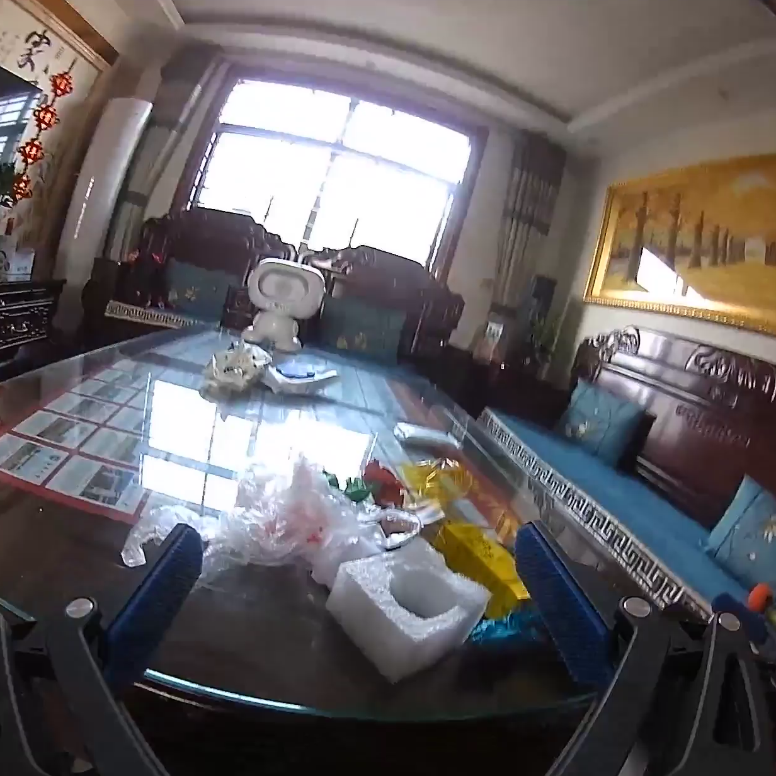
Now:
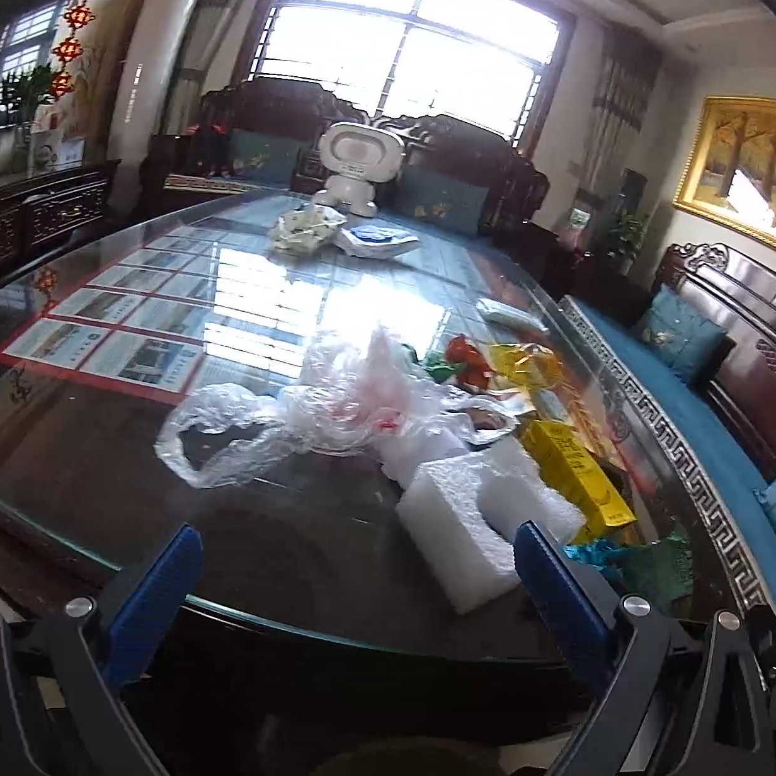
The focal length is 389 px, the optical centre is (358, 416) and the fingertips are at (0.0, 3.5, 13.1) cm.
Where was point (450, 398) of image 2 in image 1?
[365, 513]
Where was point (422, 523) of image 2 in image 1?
[348, 613]
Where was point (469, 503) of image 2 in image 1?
[383, 591]
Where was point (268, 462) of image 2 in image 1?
[214, 572]
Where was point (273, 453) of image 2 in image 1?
[218, 565]
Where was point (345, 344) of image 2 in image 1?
[273, 474]
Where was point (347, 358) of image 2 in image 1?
[276, 484]
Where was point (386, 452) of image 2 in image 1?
[314, 561]
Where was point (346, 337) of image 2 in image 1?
[273, 468]
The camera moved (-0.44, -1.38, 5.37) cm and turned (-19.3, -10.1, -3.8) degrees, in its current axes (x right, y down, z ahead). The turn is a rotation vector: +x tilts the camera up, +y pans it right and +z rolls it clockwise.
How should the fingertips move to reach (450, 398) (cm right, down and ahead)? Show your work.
Same point in image 1: (365, 513)
Lens distortion: too large to triangulate
Depth by eye ≈ 28.0 cm
Right of the camera ≈ 6.8 cm
Down from the camera ≈ -1.4 cm
Offset = (right, down, depth) - fingertips = (6.8, -1.4, 28.0) - (0.0, 3.5, 13.1) = (6.8, -4.9, 14.9) cm
Would the fingertips close on that exact spot? no
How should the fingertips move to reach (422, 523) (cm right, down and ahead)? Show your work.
Same point in image 1: (348, 613)
Lens distortion: too large to triangulate
Depth by eye ≈ 21.9 cm
Right of the camera ≈ 3.8 cm
Down from the camera ≈ 6.2 cm
Offset = (right, down, depth) - fingertips = (3.8, 6.2, 21.9) - (0.0, 3.5, 13.1) = (3.8, 2.7, 8.8) cm
Would the fingertips close on that exact spot? no
